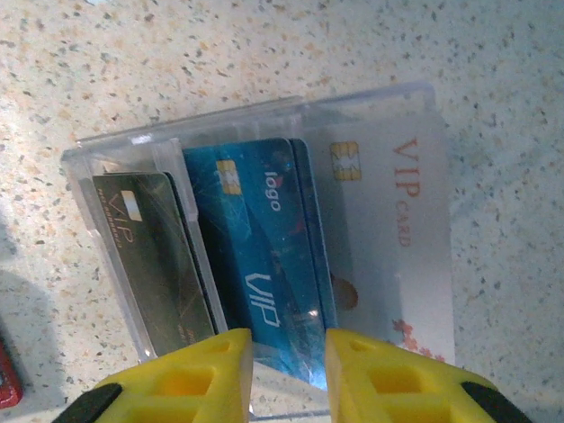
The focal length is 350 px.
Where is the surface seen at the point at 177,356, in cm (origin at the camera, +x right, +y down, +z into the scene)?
(-2.2, 3.0, 7.3)

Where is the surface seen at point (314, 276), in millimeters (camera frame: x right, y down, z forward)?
(9, 19, 102)

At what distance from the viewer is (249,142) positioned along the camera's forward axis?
97 millimetres

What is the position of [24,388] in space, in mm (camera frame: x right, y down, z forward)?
(-124, 85, 168)

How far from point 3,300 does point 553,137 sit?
25.9 cm

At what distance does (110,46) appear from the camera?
132 mm

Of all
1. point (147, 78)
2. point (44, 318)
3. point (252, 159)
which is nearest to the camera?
point (252, 159)

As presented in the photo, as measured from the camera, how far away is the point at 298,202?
9.6 centimetres

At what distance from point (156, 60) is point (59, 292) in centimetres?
10.9

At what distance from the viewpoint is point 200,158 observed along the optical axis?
10.9 cm

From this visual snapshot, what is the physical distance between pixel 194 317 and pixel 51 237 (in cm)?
8.1

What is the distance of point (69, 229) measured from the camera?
149 millimetres

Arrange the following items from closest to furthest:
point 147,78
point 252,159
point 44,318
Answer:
point 252,159 < point 147,78 < point 44,318

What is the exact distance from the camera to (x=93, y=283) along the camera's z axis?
0.157 metres

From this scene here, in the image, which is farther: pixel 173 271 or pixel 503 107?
pixel 503 107

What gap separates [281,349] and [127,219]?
0.067 metres

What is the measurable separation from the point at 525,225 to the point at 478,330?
0.061m

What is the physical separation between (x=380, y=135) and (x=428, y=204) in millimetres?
23

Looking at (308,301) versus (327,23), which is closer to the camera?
(308,301)

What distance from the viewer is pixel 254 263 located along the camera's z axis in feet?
0.365

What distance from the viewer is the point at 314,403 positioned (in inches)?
7.42

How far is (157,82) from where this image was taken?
13.7 cm
